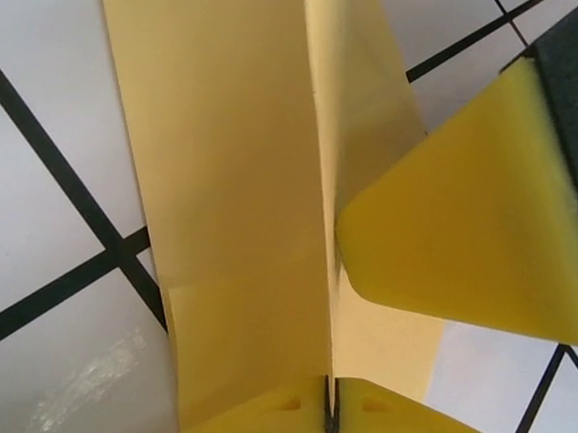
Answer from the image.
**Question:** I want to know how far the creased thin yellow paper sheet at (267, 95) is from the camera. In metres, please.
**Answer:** 0.129

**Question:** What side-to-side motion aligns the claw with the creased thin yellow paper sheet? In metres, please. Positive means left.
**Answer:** 0.016

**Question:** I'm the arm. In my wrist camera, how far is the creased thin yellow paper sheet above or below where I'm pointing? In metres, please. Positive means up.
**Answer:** 0.041

